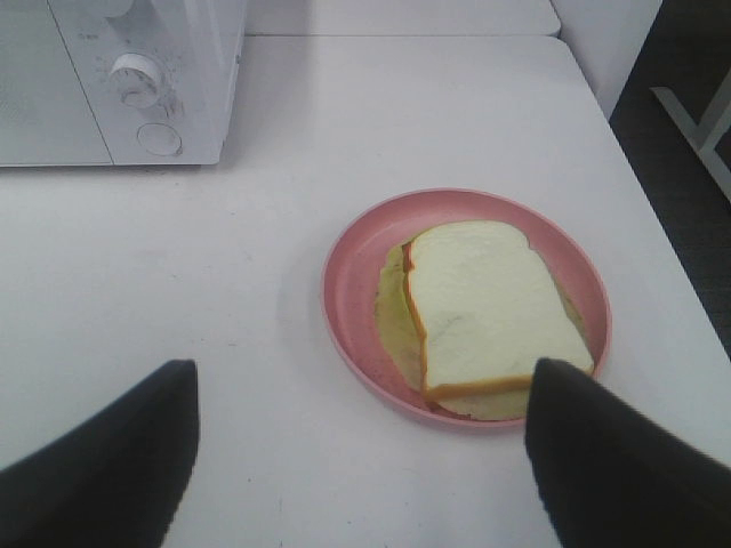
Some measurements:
Q1. What is the forward (approach-axis) distance from the jaw tips to the sandwich seen at 486,314?
A1. Roughly 236 millimetres

Q2. The gripper must shift which way to line up with the sandwich seen at 486,314, left or right?
A2. Right

Q3. Determine how far the end effector tips are from the pink plate seen at 355,285.
A3. Roughly 321 millimetres

